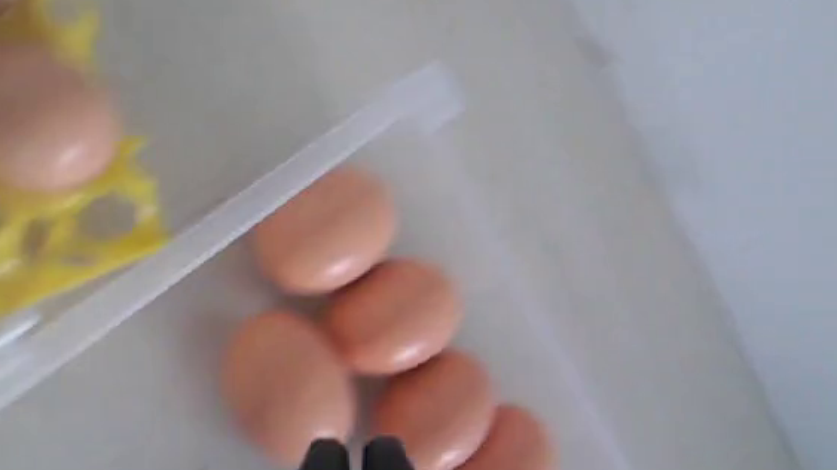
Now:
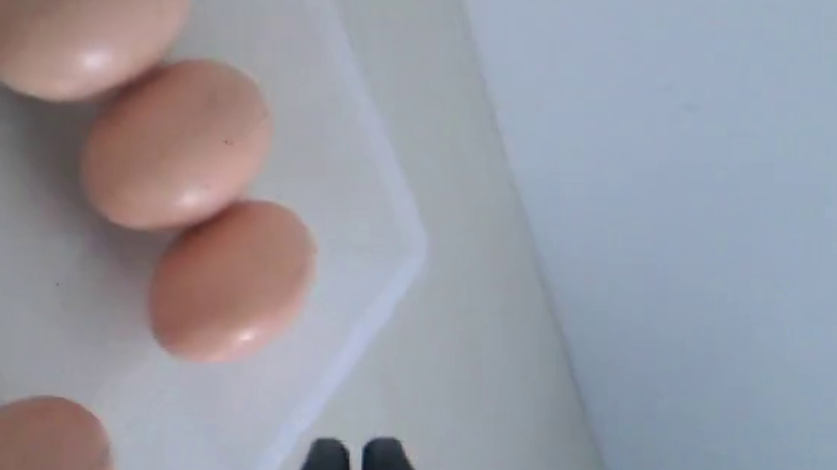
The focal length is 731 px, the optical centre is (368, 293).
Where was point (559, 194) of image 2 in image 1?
[793, 377]
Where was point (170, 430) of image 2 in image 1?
out of view
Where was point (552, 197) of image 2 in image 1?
[786, 379]
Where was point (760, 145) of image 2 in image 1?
out of view
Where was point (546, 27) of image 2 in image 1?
[777, 255]
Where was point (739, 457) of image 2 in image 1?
out of view
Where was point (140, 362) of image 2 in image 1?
out of view
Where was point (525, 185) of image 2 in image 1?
[759, 365]
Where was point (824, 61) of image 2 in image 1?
out of view
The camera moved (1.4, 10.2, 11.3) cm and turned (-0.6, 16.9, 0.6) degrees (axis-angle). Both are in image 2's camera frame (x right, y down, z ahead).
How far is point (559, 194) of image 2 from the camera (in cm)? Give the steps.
In image 1: (793, 377)
Lens distortion: small
Corrected for the turn = (793, 377) rotated by (0.6, -16.9, -0.6) degrees = (541, 357)
Shift in y = 357 - 194 = 163 px
Pixels from centre = 357 - 293 = 64 px
Depth = (focal length * move down - pixels from centre * move ahead) / shift = (731 * 10.2 - 64 * 11.3) / 163 = (7456.2 - 723.2) / 163 = 6733 / 163 = 41.3 cm
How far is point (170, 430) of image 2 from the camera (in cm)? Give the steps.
In image 1: out of view, so can't triangulate
Estimated depth: about 22.5 cm
